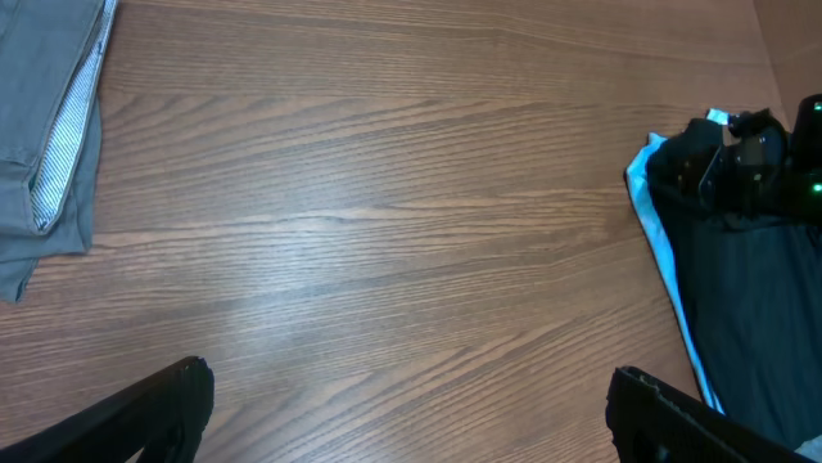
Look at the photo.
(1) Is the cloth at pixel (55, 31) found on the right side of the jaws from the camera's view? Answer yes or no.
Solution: No.
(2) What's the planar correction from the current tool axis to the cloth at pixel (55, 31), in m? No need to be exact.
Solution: Left 0.26 m, up 0.07 m.
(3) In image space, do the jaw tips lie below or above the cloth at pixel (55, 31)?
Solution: Below.
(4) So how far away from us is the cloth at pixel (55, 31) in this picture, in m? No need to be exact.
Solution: Around 0.30 m.
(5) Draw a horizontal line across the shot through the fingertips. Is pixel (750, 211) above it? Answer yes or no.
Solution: Yes.
